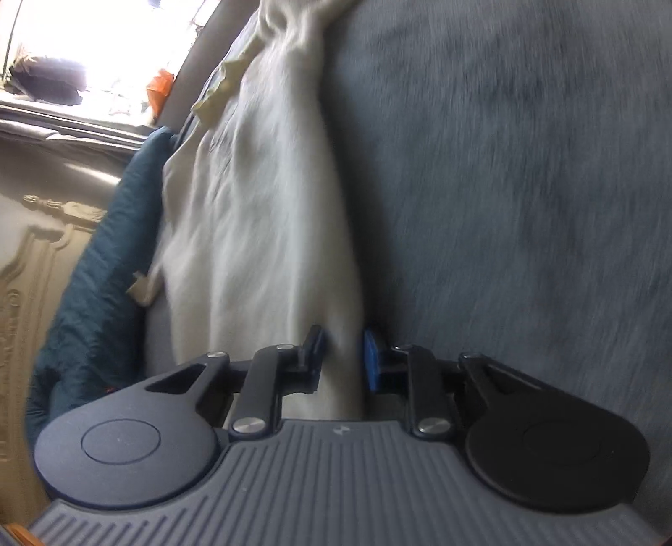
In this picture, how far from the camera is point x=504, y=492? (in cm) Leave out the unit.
4.1
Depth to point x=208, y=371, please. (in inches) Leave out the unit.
3.1
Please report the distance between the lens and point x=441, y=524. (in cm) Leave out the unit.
3.7
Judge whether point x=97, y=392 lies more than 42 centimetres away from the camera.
Yes
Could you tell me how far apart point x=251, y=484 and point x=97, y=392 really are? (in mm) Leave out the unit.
868
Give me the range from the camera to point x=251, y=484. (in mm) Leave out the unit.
45
